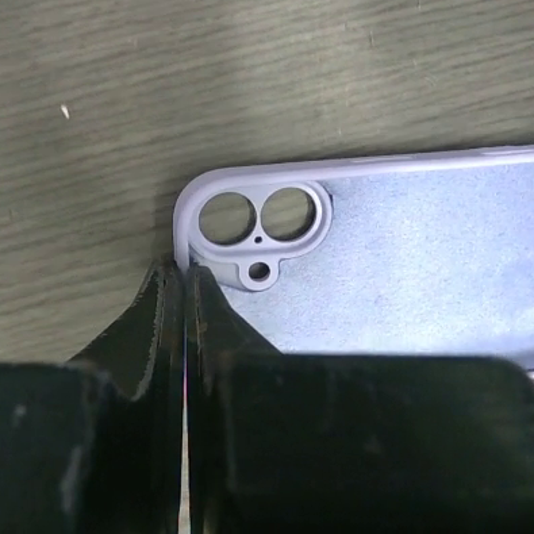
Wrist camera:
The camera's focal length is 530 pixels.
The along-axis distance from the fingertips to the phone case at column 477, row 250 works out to 1.2 cm.
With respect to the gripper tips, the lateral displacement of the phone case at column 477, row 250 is 9.1 cm to the right.
